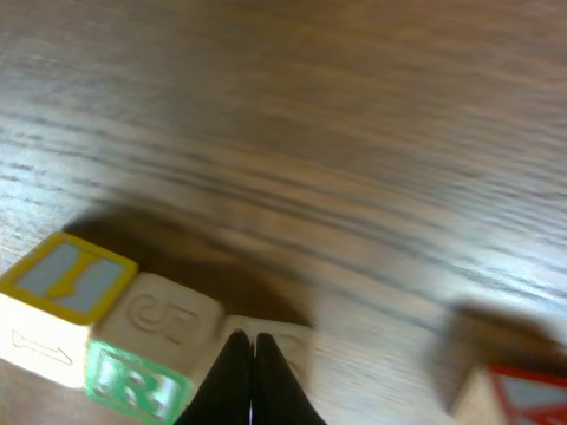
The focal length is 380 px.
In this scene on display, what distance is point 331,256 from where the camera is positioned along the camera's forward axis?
11.2 centimetres

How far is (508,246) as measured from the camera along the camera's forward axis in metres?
0.10

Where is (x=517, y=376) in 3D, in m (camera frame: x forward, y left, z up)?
(0.118, -0.068, -0.048)

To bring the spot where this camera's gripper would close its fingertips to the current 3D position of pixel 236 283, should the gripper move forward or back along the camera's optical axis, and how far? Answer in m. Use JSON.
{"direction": "forward", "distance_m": 0.027}

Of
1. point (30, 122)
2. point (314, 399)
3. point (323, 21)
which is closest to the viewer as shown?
point (323, 21)

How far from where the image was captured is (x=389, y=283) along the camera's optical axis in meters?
0.11

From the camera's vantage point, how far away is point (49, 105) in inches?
3.98

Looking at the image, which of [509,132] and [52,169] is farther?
[52,169]

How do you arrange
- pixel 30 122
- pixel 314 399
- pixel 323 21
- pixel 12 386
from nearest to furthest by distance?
pixel 323 21 < pixel 30 122 < pixel 314 399 < pixel 12 386

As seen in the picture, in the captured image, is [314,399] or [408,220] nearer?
[408,220]

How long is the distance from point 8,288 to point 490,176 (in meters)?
0.13

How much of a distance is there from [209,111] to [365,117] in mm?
38

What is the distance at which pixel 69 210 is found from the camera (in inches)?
4.62

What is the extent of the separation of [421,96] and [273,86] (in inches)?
1.31

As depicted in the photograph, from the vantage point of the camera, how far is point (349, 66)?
0.09m

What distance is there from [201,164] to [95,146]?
3.2 centimetres

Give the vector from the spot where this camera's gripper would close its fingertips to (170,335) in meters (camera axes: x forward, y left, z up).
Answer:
(0.012, 0.023, -0.001)

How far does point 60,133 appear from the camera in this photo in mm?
105

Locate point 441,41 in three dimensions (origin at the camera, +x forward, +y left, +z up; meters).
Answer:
(0.082, -0.033, 0.036)

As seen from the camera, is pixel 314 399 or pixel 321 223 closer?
pixel 321 223

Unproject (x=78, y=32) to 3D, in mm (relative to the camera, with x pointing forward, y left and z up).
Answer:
(91, 51, 45)

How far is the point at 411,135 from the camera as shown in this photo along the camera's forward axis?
0.303 feet

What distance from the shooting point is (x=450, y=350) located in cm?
12.1

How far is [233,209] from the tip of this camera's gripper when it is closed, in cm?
3.8

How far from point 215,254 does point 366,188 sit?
0.05 m

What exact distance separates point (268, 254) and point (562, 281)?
7.7 cm

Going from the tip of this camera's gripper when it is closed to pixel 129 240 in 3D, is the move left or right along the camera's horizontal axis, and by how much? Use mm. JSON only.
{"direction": "left", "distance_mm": 41}
